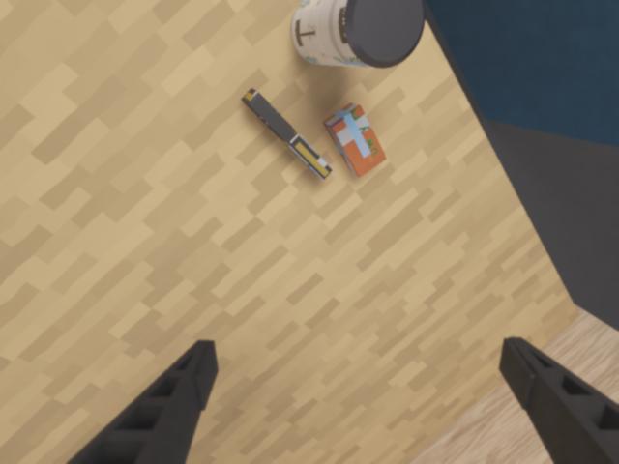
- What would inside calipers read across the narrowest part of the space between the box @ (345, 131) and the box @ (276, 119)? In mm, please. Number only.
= 19
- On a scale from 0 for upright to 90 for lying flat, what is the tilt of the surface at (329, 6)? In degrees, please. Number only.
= 0
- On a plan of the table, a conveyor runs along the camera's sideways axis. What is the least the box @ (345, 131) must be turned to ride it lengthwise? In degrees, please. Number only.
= 59
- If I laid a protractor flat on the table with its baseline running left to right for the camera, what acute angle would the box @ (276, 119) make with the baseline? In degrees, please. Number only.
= 47
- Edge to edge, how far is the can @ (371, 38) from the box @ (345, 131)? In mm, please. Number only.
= 42
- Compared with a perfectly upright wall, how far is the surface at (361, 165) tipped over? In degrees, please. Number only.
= 89
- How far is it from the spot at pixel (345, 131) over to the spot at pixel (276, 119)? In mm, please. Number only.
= 68
